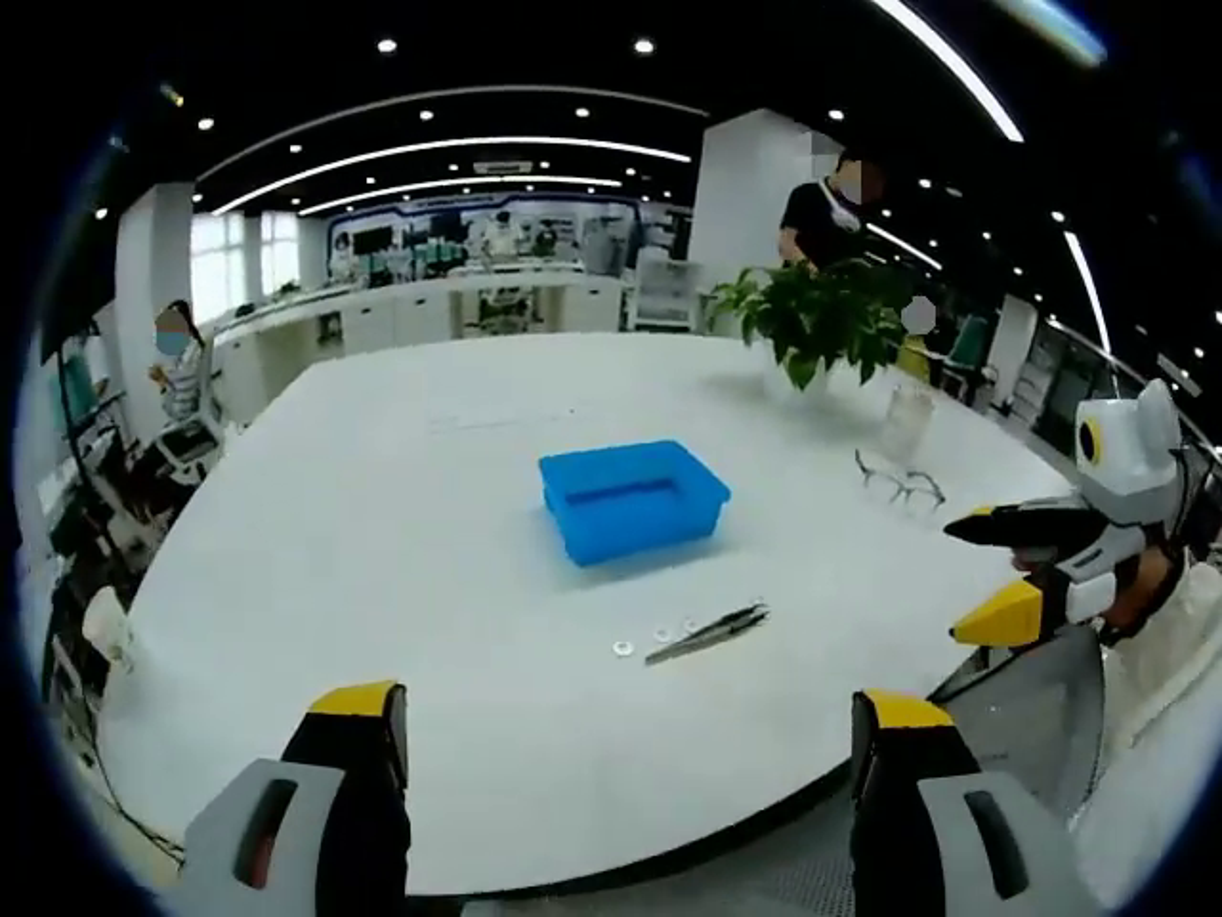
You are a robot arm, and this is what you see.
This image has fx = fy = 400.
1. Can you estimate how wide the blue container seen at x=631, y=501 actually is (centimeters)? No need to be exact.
16 centimeters
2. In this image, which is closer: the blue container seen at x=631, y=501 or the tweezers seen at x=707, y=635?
the tweezers
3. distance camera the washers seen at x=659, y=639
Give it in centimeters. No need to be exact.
29 centimeters
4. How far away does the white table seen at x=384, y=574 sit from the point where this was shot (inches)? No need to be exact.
12 inches
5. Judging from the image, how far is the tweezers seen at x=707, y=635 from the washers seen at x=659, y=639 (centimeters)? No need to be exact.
4 centimeters
